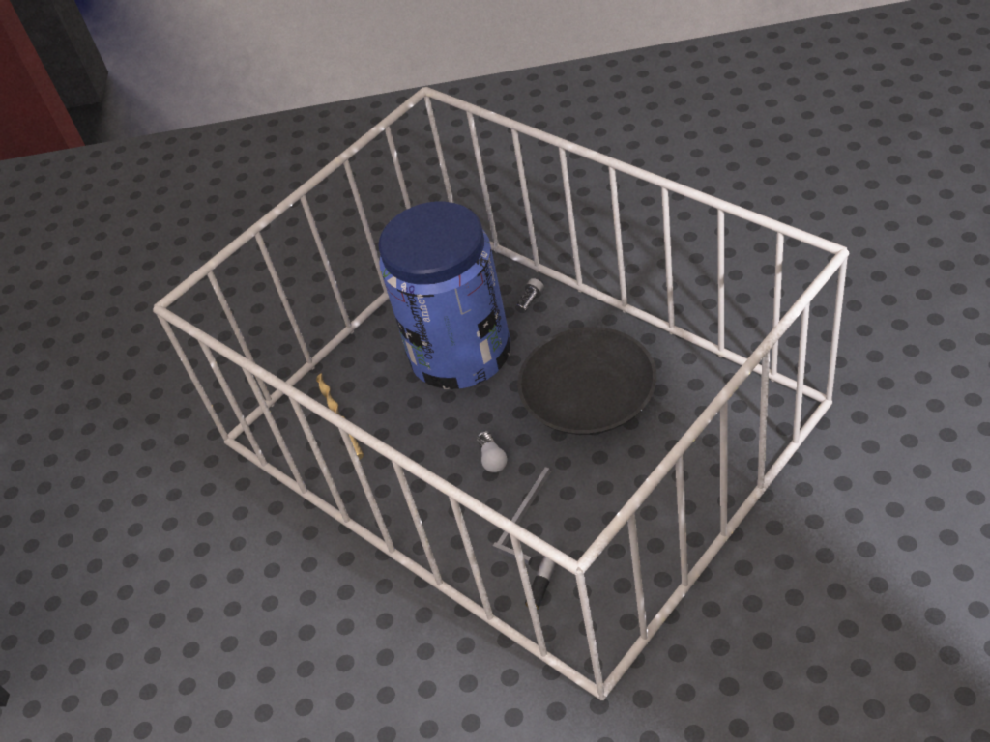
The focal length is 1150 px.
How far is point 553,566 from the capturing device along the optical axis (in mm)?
802

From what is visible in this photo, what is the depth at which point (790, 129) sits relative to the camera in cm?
108.3

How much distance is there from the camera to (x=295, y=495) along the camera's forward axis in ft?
2.91

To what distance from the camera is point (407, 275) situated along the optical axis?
83.9cm

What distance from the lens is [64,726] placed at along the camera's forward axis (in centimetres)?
78.6

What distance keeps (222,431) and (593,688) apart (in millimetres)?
368

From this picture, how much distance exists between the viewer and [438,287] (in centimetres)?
84.3

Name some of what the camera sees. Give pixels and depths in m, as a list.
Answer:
- bolt (530, 294): 0.975 m
- battery (541, 581): 0.792 m

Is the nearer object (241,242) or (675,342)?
(241,242)

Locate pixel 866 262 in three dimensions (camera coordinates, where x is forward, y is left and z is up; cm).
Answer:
(95.7, -31.1, 9.1)

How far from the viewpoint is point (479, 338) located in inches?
35.09

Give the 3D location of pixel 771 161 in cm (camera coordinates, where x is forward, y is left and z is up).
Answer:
(105.7, -25.5, 19.3)

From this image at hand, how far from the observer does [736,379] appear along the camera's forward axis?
27.11 inches

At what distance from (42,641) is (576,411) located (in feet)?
1.42

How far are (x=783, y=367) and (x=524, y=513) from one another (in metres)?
0.24

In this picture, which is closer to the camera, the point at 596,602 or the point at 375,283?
the point at 596,602

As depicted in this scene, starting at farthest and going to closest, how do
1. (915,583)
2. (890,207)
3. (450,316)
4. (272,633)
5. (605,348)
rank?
(890,207)
(605,348)
(450,316)
(272,633)
(915,583)

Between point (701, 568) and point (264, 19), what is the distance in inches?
94.18
